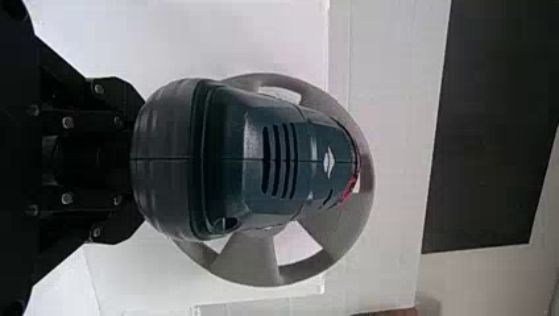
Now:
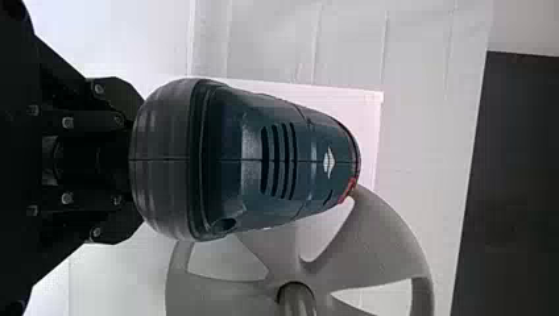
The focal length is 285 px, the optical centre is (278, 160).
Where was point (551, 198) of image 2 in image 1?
[516, 108]
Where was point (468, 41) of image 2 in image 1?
out of view
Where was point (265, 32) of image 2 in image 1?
out of view
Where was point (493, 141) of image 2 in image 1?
[463, 57]
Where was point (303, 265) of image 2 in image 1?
hidden
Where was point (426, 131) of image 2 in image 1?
[397, 52]
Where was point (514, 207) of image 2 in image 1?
[482, 120]
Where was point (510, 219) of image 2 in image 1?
[479, 131]
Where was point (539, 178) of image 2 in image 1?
[506, 90]
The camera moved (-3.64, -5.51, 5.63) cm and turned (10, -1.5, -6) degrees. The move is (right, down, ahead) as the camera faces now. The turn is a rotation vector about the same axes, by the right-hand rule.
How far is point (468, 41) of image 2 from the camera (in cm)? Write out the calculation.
In image 1: out of view, so can't triangulate
Depth: about 96.9 cm
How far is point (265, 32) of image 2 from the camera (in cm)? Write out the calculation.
In image 1: out of view, so can't triangulate
Depth: about 92.7 cm
